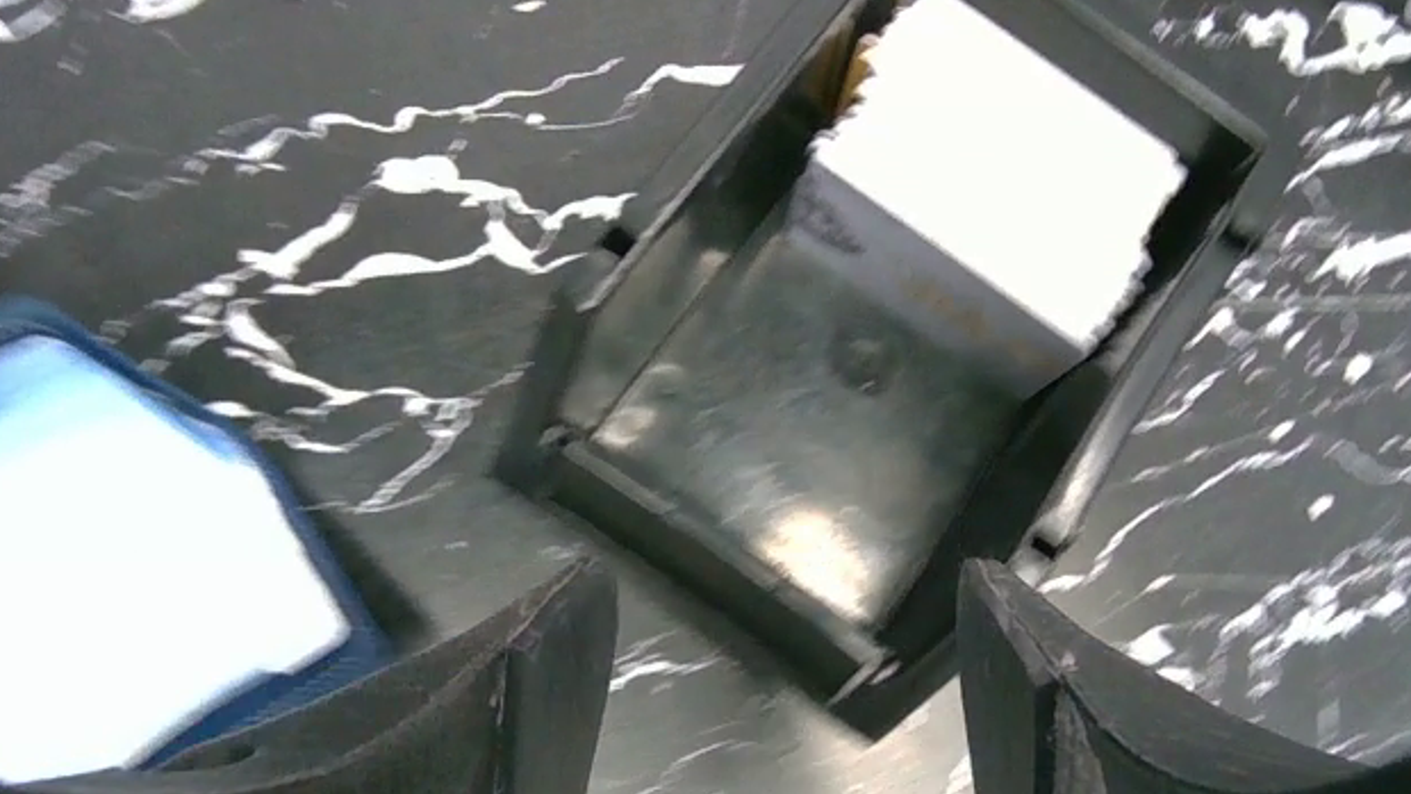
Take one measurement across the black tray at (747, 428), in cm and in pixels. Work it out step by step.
True size ≈ 17.4 cm
Edges: (686, 594), (1095, 14)
Size in the image = √((1095 − 686)² + (594 − 14)²) = 710 px
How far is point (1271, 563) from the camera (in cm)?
30.5
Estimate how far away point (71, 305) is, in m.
0.27
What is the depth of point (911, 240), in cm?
25.1
